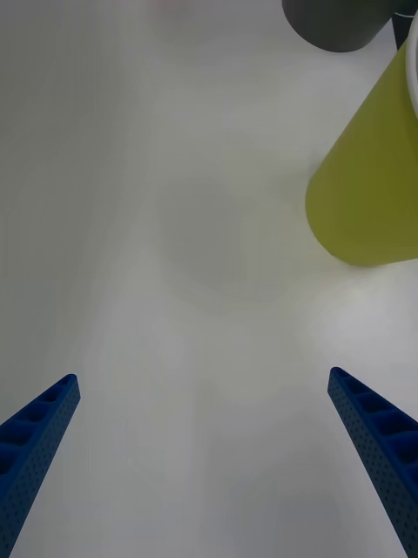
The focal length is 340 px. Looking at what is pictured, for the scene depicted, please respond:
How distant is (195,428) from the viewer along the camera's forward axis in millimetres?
380

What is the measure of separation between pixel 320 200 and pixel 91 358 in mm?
330

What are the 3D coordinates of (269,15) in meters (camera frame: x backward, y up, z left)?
(-0.518, 0.408, -0.098)

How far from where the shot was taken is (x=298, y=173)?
48.0 cm

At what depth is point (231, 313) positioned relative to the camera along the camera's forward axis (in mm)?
415

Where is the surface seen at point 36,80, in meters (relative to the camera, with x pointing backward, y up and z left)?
(-0.415, 0.247, 0.208)

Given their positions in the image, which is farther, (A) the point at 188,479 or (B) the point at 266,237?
(B) the point at 266,237

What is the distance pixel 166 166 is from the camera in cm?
43.4

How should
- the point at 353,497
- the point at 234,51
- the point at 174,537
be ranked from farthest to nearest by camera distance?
the point at 234,51 > the point at 353,497 > the point at 174,537

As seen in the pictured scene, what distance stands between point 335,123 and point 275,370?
0.38m

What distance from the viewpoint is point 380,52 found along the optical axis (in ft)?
1.83

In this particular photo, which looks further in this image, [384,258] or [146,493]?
[384,258]

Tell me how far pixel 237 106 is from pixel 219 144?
68 millimetres

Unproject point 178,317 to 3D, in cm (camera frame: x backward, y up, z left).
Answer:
(-39.9, -4.2, 3.1)

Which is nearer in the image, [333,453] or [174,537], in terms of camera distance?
[174,537]

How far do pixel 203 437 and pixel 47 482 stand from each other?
0.530 ft

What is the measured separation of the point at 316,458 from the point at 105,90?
531mm

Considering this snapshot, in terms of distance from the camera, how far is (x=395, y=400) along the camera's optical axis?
45.4 cm

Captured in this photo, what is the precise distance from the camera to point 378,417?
0.13m

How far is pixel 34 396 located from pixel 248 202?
33.5cm

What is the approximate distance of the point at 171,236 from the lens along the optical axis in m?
0.41

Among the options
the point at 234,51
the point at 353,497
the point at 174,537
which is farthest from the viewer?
the point at 234,51

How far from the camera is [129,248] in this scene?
0.40 m
